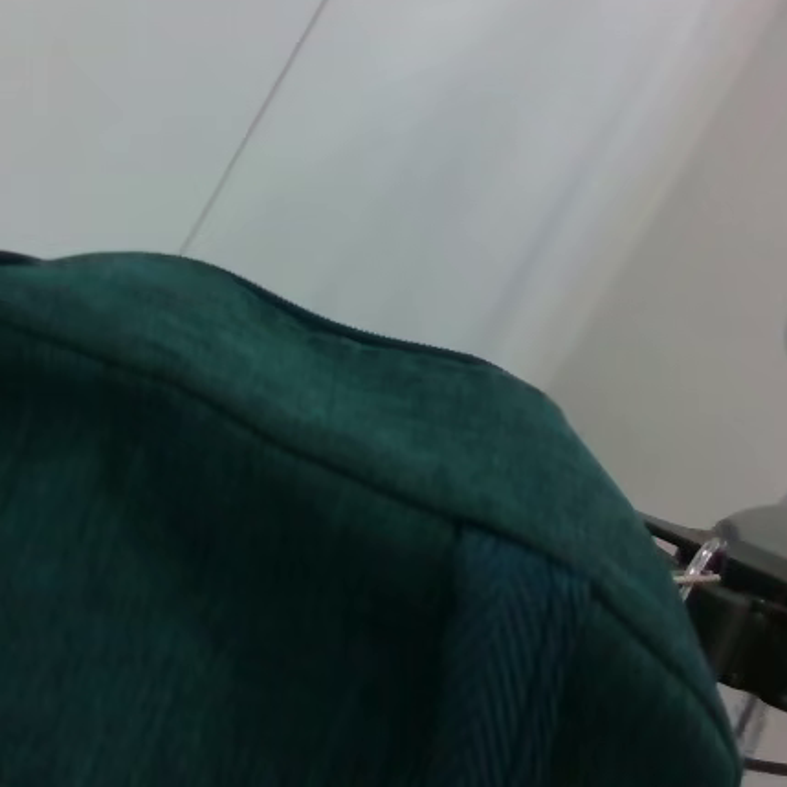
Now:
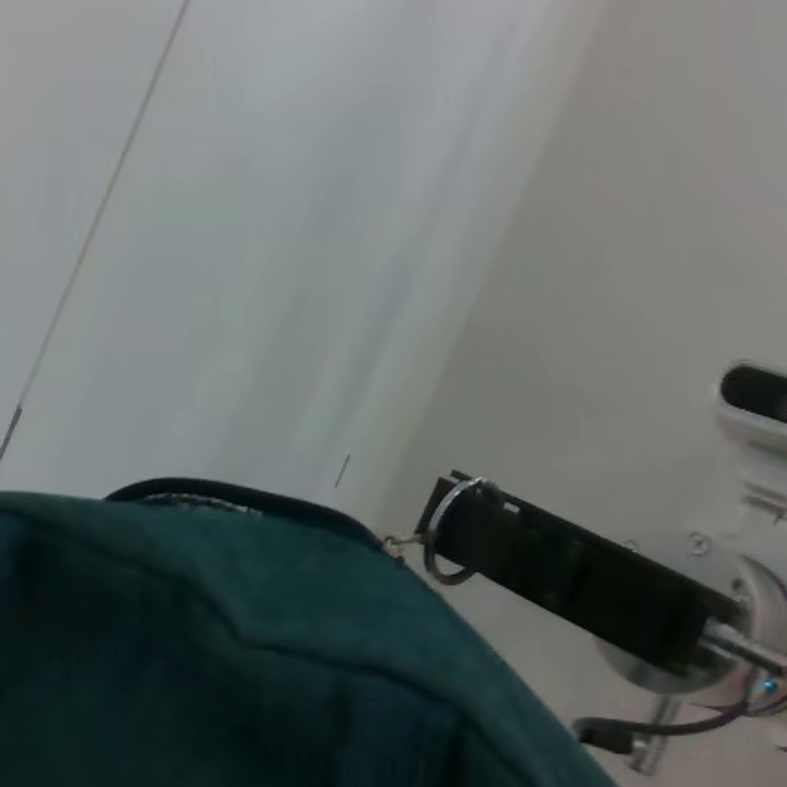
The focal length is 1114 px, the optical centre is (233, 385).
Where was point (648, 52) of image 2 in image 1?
[782, 118]
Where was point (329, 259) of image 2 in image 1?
[437, 270]
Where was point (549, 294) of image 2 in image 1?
[652, 349]
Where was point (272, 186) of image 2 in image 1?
[393, 184]
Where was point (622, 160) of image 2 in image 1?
[744, 223]
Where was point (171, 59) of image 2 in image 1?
[315, 38]
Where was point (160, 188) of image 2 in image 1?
[287, 163]
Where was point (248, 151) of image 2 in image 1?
[375, 144]
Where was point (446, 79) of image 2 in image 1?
[576, 111]
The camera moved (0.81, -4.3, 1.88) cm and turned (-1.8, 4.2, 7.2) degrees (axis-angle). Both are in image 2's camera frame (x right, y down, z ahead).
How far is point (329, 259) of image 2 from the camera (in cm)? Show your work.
Same point in image 1: (437, 270)
Lens distortion: small
Corrected for the turn = (437, 270) rotated by (1.8, -4.2, -7.2) degrees = (336, 216)
Disparity in y = 216 - 259 = -43 px
Pixels from centre = 216 - 385 = -169 px
Depth = (focal length * move down - pixels from centre * move ahead) / disparity = (1114 * (-4.3) - (-169) * 1.88) / (-43) = (-4790.2 - (-317.72)) / (-43) = -4472.48 / (-43) = 104.0 cm
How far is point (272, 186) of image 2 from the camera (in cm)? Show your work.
Same point in image 1: (393, 184)
Lens distortion: small
Corrected for the turn = (393, 184) rotated by (1.8, -4.2, -7.2) degrees = (283, 136)
Disparity in y = 136 - 186 = -50 px
Pixels from centre = 136 - 385 = -249 px
Depth = (focal length * move down - pixels from centre * move ahead) / disparity = (1114 * (-4.3) - (-249) * 1.88) / (-50) = (-4790.2 - (-468.12)) / (-50) = -4322.08 / (-50) = 86.4 cm
